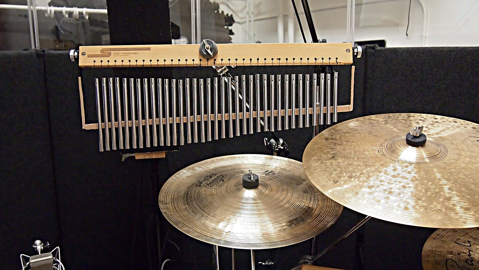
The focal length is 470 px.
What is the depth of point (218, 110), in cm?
109.9
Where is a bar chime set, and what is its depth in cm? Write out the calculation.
Position in the image: (210, 94)
Edges: (97, 101), (336, 82)
Size in pixels = √((336 - 97)² + (101 - 82)²) = 240 px
Physical size ≈ 54.5 cm
Depth = focal length × physical size / size in pixels = 470 × 54.5 / 240 = 106.7 cm
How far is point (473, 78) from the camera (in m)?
1.20
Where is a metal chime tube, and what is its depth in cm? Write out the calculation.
Position in the image: (98, 115)
Edges: (96, 78), (101, 151)
Size in pixels = √((101 - 96)² + (151 - 78)²) = 73 px
Physical size ≈ 16.3 cm
Depth = focal length × physical size / size in pixels = 470 × 16.3 / 73 = 104.9 cm
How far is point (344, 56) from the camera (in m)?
1.04
